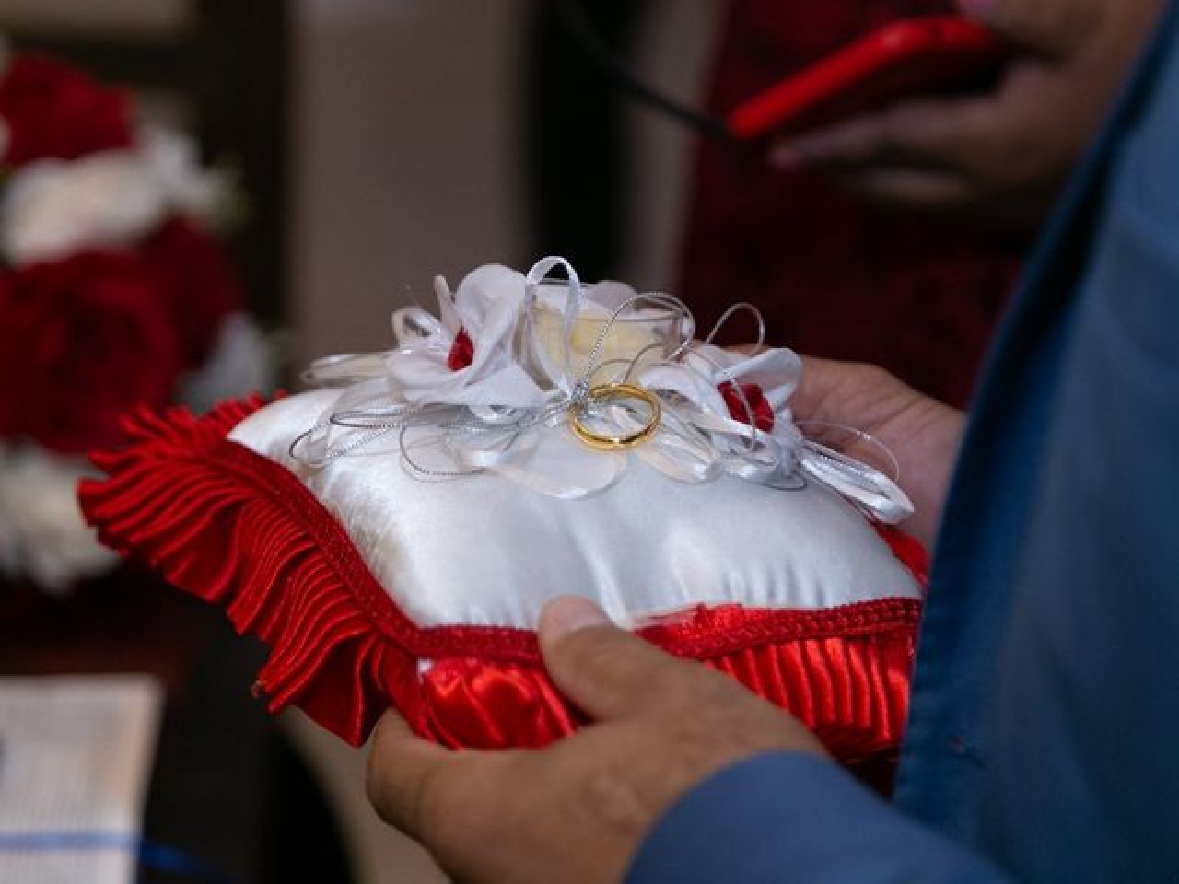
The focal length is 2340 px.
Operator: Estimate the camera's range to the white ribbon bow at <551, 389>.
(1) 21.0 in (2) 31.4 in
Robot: 1
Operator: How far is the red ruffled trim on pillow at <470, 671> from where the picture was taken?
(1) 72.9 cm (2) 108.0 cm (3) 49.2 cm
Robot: 3
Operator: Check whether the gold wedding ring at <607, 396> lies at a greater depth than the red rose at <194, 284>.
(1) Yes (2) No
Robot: 2
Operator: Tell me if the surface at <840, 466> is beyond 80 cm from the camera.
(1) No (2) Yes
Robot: 1
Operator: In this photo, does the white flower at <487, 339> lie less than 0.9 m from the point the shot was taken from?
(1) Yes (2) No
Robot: 1
